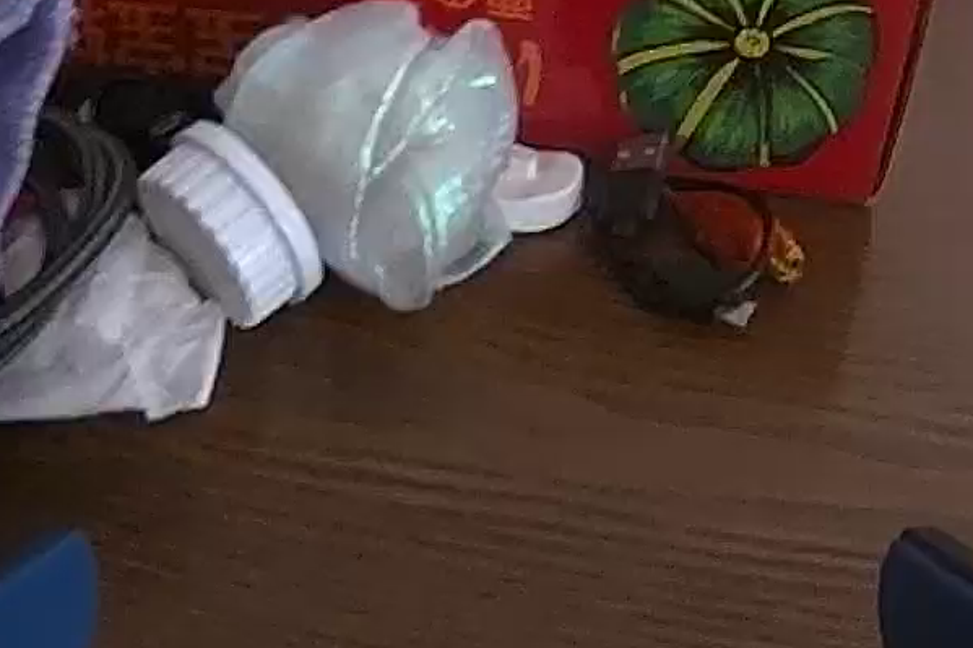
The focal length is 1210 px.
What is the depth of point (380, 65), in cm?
22.8
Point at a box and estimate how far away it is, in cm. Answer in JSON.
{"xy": [752, 33], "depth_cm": 26.1}
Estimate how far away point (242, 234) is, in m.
0.222
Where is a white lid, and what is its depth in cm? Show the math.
Pixel: (211, 200)
Edges: (167, 151), (296, 297)
Apparent size = √((296 − 167)² + (297 − 151)²) = 195 px
True size ≈ 3.8 cm
Distance from the camera = focal length × true size ÷ apparent size = 1210 × 3.8 ÷ 195 = 23.6 cm
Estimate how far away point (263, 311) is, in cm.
22.9
